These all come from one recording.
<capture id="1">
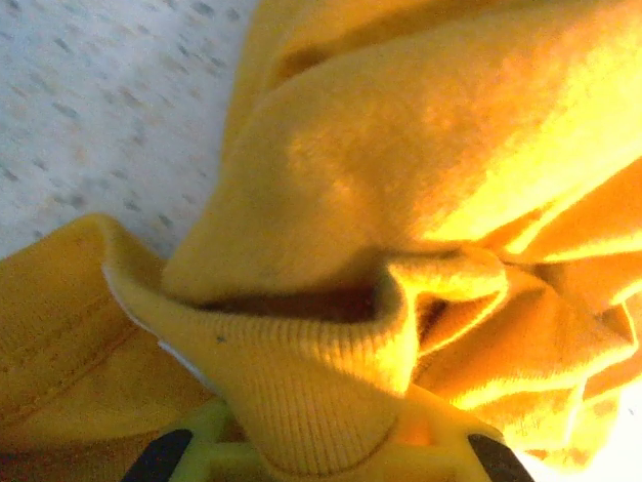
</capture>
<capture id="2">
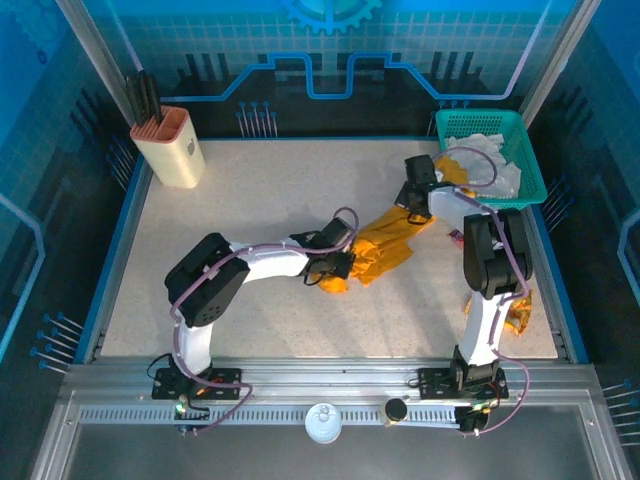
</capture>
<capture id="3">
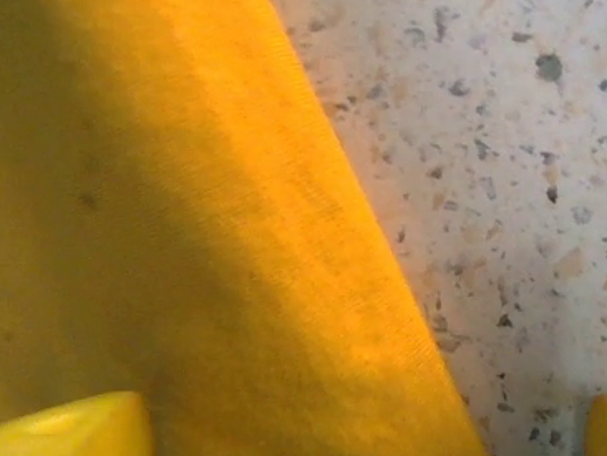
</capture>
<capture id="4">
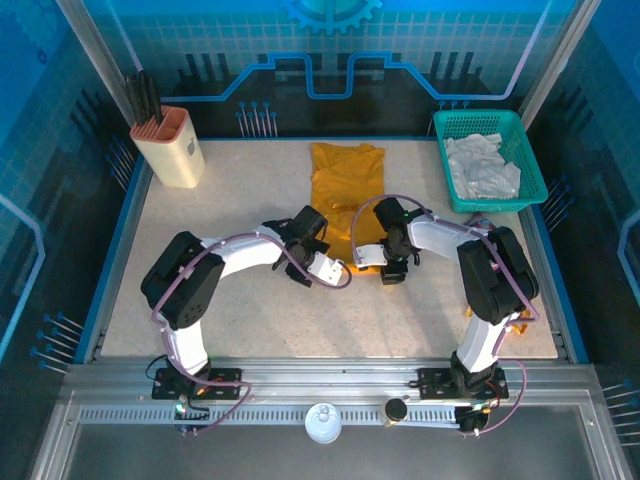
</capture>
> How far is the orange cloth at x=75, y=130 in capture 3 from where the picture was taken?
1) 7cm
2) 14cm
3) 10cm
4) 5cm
3
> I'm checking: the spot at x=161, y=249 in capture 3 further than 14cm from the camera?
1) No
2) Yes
1
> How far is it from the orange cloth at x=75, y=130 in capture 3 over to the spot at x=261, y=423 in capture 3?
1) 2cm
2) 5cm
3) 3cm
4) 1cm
2
